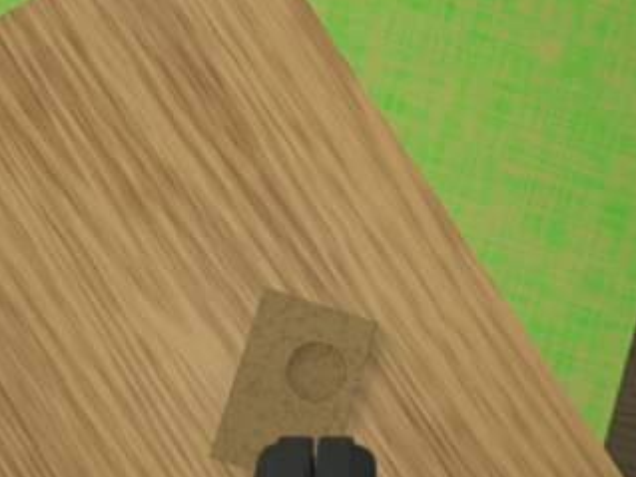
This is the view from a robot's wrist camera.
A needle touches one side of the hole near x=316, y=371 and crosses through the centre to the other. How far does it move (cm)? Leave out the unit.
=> 3.0
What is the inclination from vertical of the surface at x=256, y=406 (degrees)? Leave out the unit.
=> 90
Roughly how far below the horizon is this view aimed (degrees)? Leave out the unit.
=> 82
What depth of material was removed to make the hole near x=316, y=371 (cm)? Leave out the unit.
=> 0.5
